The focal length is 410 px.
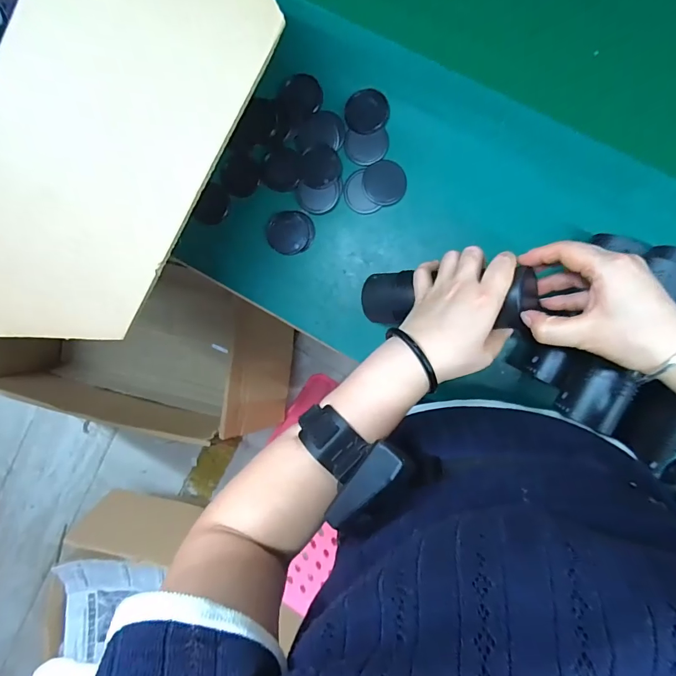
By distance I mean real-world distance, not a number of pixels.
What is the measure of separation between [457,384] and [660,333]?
0.799 feet

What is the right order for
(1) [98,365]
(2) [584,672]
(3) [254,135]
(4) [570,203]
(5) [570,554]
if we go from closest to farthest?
(2) [584,672]
(5) [570,554]
(4) [570,203]
(3) [254,135]
(1) [98,365]

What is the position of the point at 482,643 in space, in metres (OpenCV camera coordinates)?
(0.048, 0.101, 0.135)

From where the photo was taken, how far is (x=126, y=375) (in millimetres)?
1194

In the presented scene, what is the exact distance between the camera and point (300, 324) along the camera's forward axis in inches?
20.14

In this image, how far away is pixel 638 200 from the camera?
0.427 m

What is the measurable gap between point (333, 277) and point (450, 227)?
0.152 metres

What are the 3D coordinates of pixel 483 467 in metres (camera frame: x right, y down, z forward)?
(0.110, 0.098, 0.308)

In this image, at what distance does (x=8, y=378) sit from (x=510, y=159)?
131.0cm

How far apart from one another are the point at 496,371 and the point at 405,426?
15.2cm

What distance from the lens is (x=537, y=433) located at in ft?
1.166

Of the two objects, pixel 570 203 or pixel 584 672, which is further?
pixel 570 203

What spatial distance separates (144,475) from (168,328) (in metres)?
0.531

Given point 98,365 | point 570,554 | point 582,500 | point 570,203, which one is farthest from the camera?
point 98,365

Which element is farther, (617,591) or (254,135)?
(254,135)

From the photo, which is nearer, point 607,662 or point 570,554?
point 607,662

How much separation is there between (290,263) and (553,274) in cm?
29.4

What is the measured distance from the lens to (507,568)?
0.509 ft

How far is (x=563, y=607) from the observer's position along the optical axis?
0.467ft

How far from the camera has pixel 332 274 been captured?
0.503 m

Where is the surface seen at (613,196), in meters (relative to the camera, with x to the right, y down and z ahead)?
(0.291, -0.150, 0.431)

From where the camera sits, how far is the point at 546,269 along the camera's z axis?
355 mm

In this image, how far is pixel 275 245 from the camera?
50.9 cm
